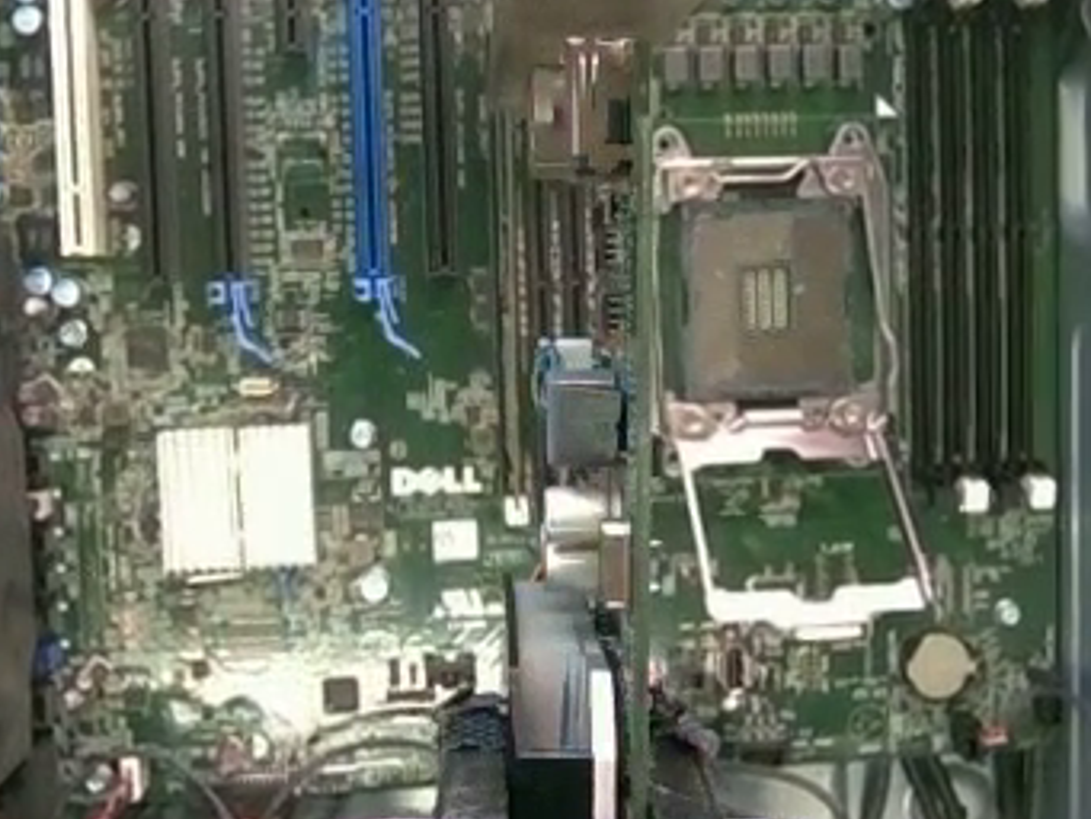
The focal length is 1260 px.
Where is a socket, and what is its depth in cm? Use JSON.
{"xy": [769, 302], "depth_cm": 37.4}
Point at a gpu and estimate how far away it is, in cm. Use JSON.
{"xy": [571, 683], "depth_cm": 14.1}
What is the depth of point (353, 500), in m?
0.371
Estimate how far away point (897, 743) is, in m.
0.388
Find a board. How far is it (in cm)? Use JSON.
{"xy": [289, 507], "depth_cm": 36.5}
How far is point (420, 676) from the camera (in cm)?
37.6
